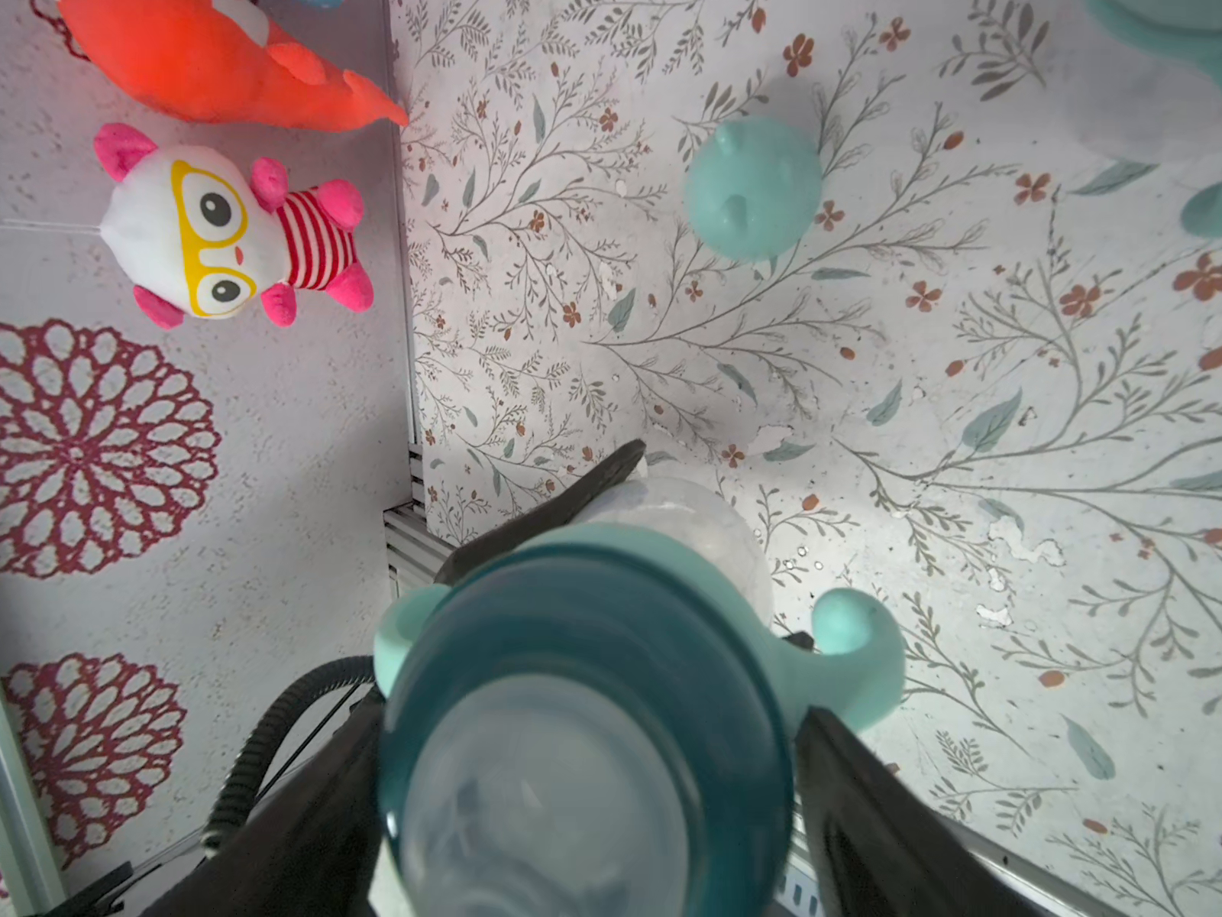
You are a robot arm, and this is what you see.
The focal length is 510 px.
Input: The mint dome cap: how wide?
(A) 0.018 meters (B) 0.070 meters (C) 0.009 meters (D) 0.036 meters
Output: (B) 0.070 meters
